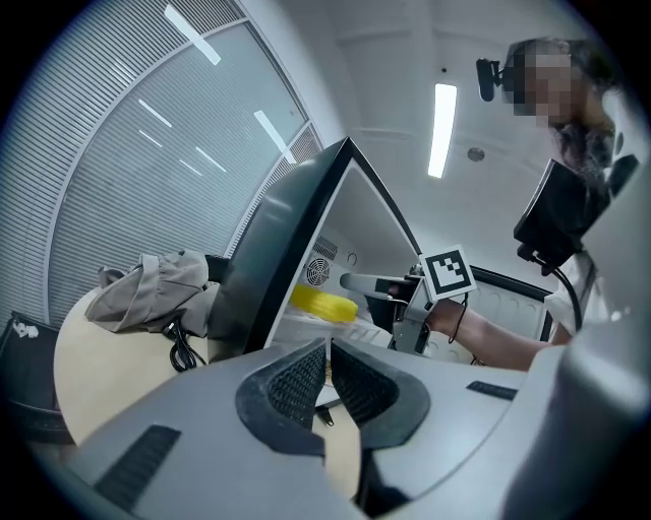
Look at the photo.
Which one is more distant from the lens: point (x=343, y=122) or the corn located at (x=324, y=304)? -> point (x=343, y=122)
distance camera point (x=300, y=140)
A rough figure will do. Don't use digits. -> fifty inches
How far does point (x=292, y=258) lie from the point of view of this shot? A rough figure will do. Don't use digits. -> six inches
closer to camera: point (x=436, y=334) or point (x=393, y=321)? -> point (x=393, y=321)
